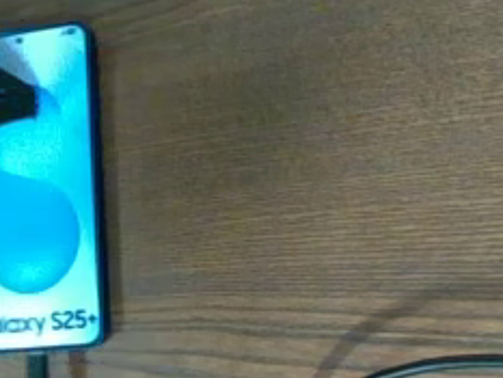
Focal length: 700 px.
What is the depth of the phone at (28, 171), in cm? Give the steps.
Actual size ≈ 15.9 cm
Opposite edges: (21, 33), (37, 348)
Size in pixels = √((37 - 21)² + (348 - 33)²) = 315 px
Distance = focal length · actual size / size in pixels = 700 · 15.9 / 315 = 35.3 cm
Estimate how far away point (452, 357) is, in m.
0.261
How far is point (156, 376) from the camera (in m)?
0.324
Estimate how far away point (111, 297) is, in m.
0.339
